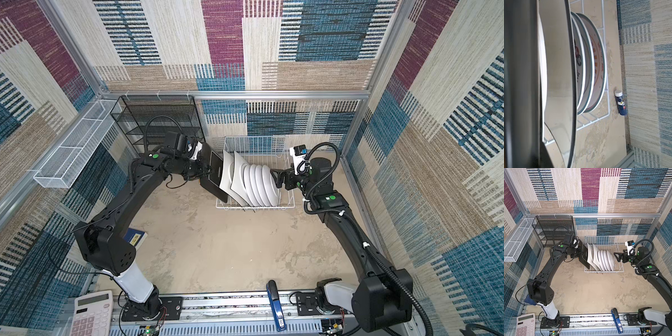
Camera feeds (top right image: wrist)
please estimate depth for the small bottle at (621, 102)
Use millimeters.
717 millimeters
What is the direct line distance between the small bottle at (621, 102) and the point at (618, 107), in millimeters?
33 millimeters
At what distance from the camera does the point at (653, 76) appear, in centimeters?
75.9 centimeters
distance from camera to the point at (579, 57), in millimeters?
228 millimeters
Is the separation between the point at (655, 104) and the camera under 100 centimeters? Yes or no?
yes
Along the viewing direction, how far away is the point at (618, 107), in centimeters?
73.9 centimeters
